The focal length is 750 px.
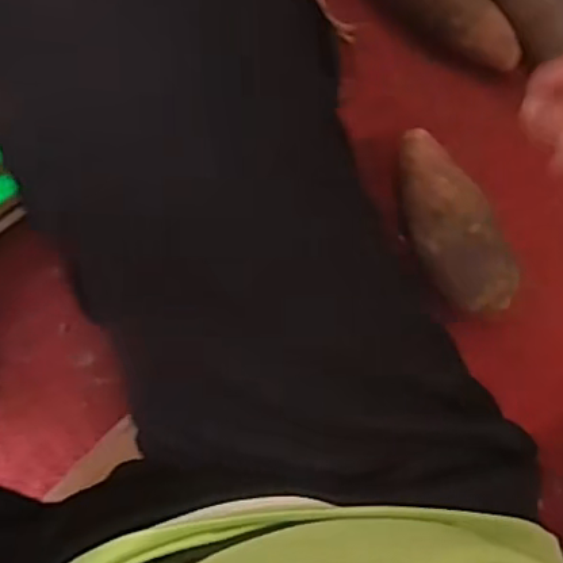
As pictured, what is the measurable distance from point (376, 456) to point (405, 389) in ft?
0.103

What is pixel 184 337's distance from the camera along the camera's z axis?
313mm

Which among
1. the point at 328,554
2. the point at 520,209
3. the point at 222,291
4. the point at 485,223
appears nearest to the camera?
the point at 328,554

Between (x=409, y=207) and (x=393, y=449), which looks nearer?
(x=393, y=449)

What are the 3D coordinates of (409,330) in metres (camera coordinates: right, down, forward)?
(0.058, 0.022, 0.336)

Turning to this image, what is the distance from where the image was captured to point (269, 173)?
1.012 feet

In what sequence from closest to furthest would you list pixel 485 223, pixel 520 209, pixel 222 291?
pixel 222 291 < pixel 485 223 < pixel 520 209

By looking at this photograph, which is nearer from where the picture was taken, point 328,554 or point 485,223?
point 328,554

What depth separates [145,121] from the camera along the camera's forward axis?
28.8 centimetres

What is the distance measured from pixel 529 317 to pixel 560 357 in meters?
0.049

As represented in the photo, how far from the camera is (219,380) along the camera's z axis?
31.5 centimetres

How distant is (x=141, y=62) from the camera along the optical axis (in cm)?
28.2

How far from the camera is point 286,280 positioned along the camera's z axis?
317 millimetres

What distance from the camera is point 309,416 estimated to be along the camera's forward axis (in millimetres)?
320

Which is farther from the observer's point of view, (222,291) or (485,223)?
(485,223)

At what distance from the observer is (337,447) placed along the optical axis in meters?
0.322

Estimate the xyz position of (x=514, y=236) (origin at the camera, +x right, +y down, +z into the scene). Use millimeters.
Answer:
(229, -44, 722)

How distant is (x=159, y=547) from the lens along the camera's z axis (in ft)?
1.009

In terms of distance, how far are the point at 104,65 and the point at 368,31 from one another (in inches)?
18.05

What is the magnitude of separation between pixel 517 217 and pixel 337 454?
18.34 inches

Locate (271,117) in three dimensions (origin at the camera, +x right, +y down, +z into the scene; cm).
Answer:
(-0.4, -6.7, 30.4)

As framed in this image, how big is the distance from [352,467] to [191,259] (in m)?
0.112

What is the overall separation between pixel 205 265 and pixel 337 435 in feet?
0.299
